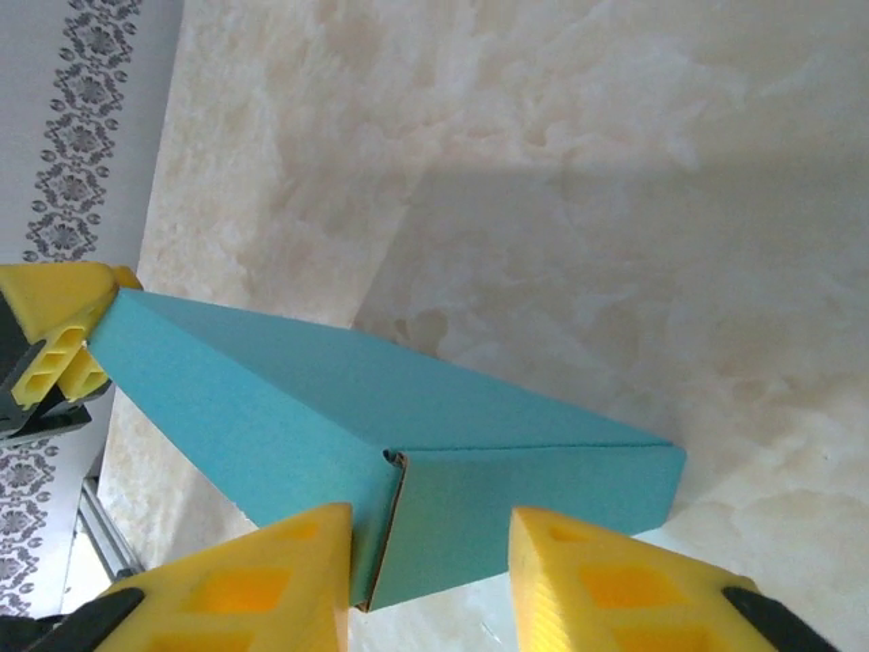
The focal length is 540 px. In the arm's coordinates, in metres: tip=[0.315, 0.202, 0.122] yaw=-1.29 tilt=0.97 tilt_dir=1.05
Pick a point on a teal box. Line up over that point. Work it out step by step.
Teal box: at (300, 414)
Where the gripper would land: (643, 493)
Offset right in the picture ≈ -0.034 m
Offset up in the picture ≈ 0.021 m
Picture right, in the arm's axes = (cos(yaw), sin(yaw)) = (cos(-1.29), sin(-1.29)) = (0.277, -0.961)
Picture up, in the arm's axes = (-sin(yaw), cos(yaw)) = (0.961, 0.277)
Move = offset right · picture right + offset up · picture up = -0.034 · (0.277, -0.961) + 0.021 · (0.961, 0.277) = (0.011, 0.038) m
Goal = tip + move = (0.315, 0.202) + (0.011, 0.038) = (0.326, 0.240) m
Length of the move = √(0.011² + 0.038²) = 0.040 m
Lined up to begin with (within 0.02 m)? 0.040 ≥ 0.02, so no
